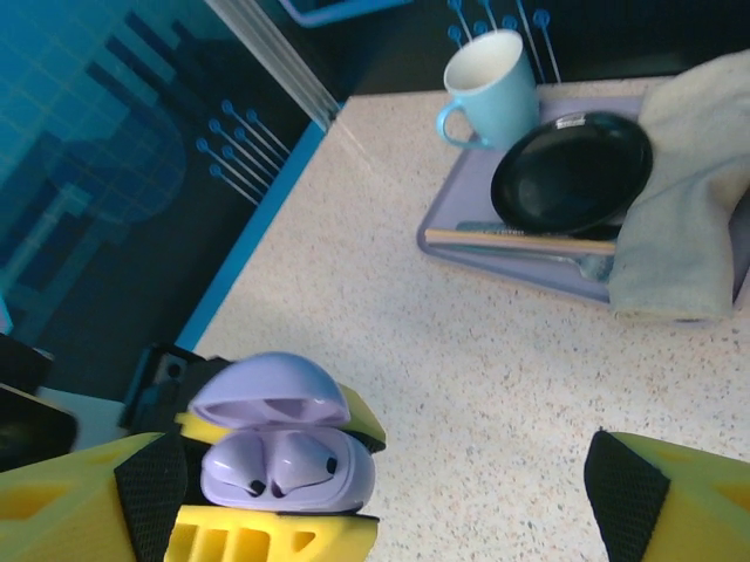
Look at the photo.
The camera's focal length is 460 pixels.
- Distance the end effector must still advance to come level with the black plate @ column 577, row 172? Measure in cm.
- Looks like 38.4 cm.
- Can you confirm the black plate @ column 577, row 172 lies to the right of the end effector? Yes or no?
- yes
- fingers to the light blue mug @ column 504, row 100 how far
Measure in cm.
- 44.2 cm from the fingertips.
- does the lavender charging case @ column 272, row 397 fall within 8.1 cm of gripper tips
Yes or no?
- yes
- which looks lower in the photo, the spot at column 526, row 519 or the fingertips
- In the photo, the spot at column 526, row 519 appears lower than the fingertips.
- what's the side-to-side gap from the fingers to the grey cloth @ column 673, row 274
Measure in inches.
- Something like 8.3 in to the right.
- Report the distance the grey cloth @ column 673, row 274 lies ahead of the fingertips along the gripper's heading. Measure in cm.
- 23.1 cm or so.
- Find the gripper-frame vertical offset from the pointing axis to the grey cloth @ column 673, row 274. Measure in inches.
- Move the gripper 2.6 in down.
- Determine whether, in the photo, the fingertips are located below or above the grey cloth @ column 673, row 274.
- In the photo, the fingertips are below the grey cloth @ column 673, row 274.
